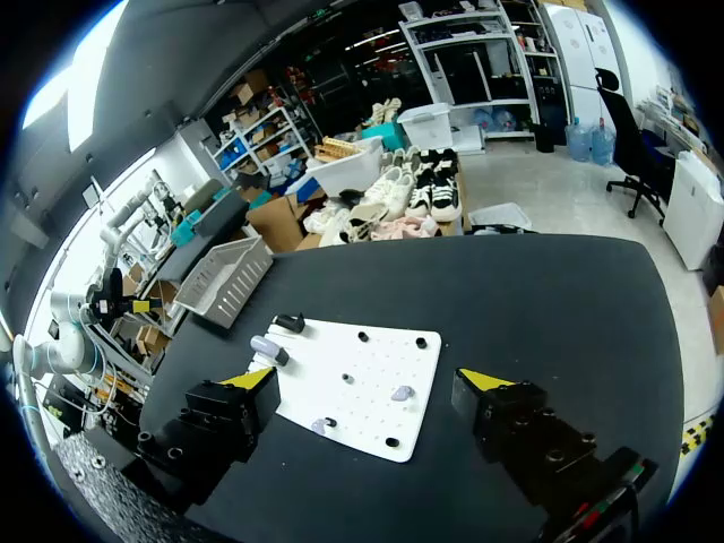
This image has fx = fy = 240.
More than 10 centimeters between the camera and the spot at pixel (407, 303)? Answer yes or no.
Answer:
Yes.
distance camera the spot at pixel (261, 100)
Report lengths in cm. Digits only.
Answer:
255
Camera-to-spot at pixel (362, 439) range (cm)? Digits only.
Answer:
23
What depth would a depth sensor at the camera report for the spot at pixel (500, 467) (cm)? Digits only.
Answer:
15
Need depth of the spot at pixel (551, 393) from the camera. Report lengths in cm. Digits only.
Answer:
18
Please report the distance between the lens and the spot at pixel (368, 170). Report lengths in cm. Digits only.
Answer:
112
What's the distance from my viewpoint to the spot at pixel (354, 479) (cm)? Digits only.
Answer:
20
